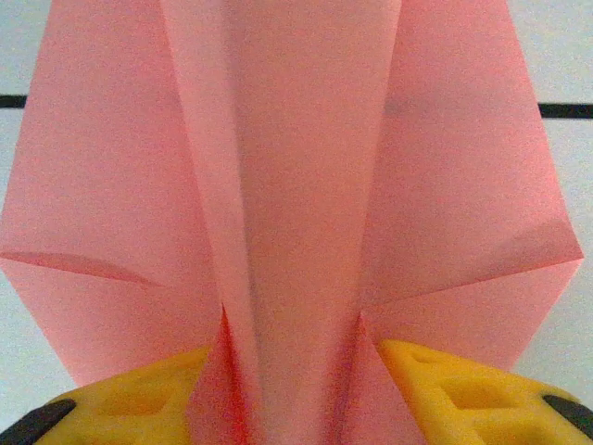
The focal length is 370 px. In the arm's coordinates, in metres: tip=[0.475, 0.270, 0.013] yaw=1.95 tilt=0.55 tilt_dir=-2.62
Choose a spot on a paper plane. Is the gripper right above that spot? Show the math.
Paper plane: at (306, 167)
Spot straight below the gripper: (304, 361)
Gap right in the picture ≈ 0.003 m
Gap up in the picture ≈ 0.045 m
Picture right, in the arm's axes = (cos(yaw), sin(yaw)) = (cos(1.95), sin(1.95)) = (-0.370, 0.929)
Picture up, in the arm's axes = (-sin(yaw), cos(yaw)) = (-0.929, -0.370)
Move = gap right × picture right + gap up × picture up = 0.003 × (-0.370, 0.929) + 0.045 × (-0.929, -0.370) = (-0.043, -0.014) m
Goal = tip + move = (0.475, 0.270) + (-0.043, -0.014) = (0.432, 0.256) m
Length of the move = √((-0.043)² + (-0.014)²) = 0.045 m
Lined up (within 0.02 m)? 0.045 ≥ 0.02, so no
